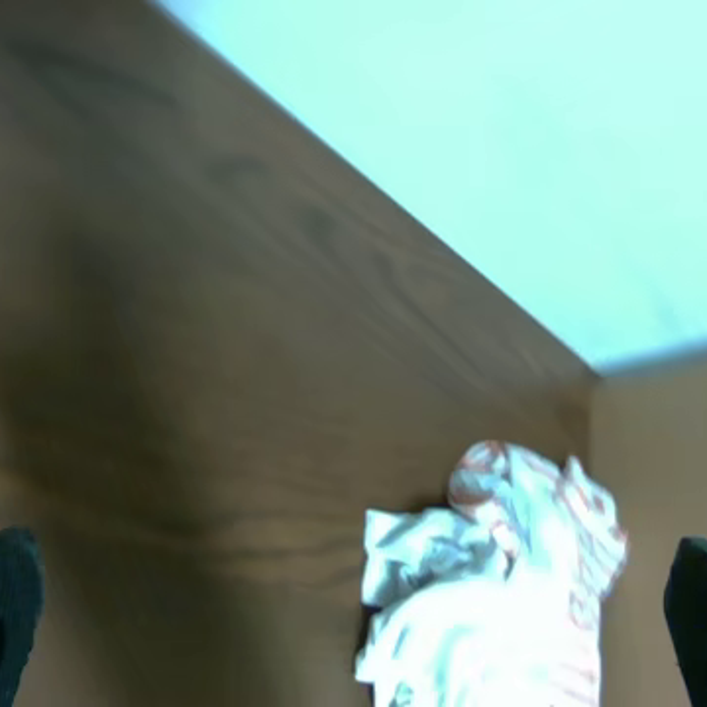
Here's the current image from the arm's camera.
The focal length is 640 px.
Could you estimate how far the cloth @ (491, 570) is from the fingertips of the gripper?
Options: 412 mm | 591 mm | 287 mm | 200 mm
412 mm
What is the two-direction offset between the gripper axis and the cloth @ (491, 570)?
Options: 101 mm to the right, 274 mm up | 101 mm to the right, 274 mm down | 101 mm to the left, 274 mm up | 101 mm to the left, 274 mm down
101 mm to the right, 274 mm down
